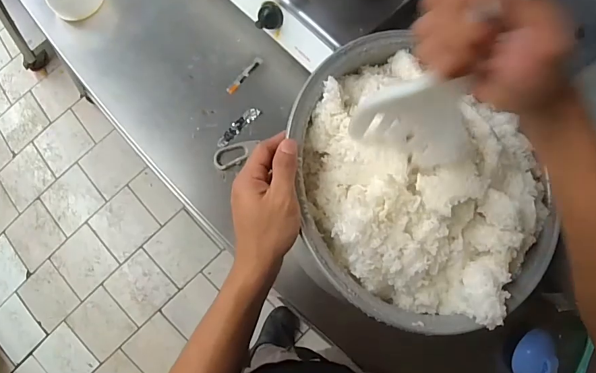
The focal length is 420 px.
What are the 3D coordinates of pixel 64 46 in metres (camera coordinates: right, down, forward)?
(-0.425, -0.246, 0.632)

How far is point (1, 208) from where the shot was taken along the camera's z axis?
125.3 centimetres

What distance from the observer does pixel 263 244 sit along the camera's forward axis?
364mm

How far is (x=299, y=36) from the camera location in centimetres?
61.7

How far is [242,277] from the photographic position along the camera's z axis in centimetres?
37.0

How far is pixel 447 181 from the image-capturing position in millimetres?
378

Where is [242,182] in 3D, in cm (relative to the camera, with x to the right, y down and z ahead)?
(-5.1, -0.3, 38.2)

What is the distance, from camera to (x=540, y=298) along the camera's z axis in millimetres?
599

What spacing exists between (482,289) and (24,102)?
1663 mm

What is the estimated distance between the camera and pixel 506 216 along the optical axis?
1.230 feet

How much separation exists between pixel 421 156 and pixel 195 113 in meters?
0.383

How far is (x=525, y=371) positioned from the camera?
0.597 metres

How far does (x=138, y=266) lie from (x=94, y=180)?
1.136ft

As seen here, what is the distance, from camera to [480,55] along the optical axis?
0.673ft

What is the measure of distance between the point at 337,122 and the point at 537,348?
0.547 metres

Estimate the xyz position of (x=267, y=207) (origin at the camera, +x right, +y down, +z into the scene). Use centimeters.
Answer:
(-2.7, 1.8, 36.4)
